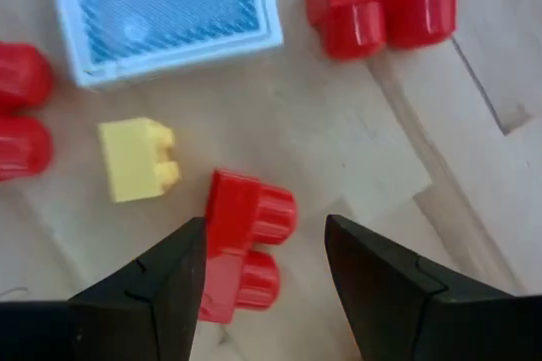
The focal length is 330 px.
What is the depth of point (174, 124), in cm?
16.1
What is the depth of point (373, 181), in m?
0.17
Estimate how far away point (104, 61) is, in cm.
14.0
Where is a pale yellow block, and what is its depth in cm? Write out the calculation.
Pixel: (138, 140)
Endpoints: (134, 119), (146, 197)
Size in pixels = √((146 - 134)² + (197 - 119)²) = 79 px
True size ≈ 3.1 cm
Distance from the camera = focal length × true size / size in pixels = 330 × 3.1 / 79 = 12.9 cm
